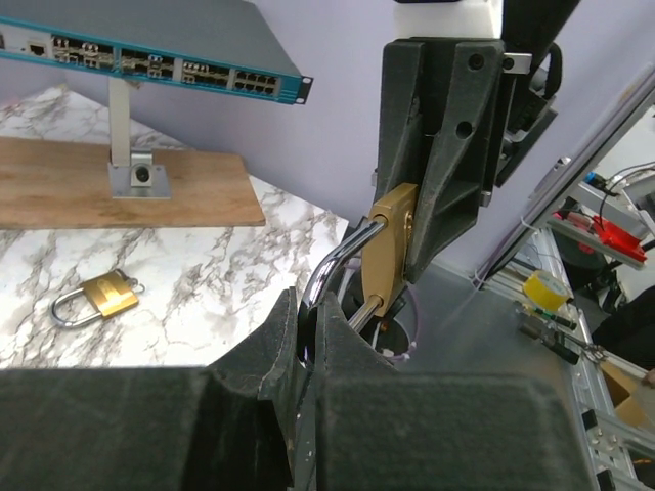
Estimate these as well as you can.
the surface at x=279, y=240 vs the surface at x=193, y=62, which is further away the surface at x=279, y=240
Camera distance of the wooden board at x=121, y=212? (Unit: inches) 26.6 in
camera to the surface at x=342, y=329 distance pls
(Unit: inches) 4.1 in
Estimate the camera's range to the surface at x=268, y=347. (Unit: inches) 3.6 in
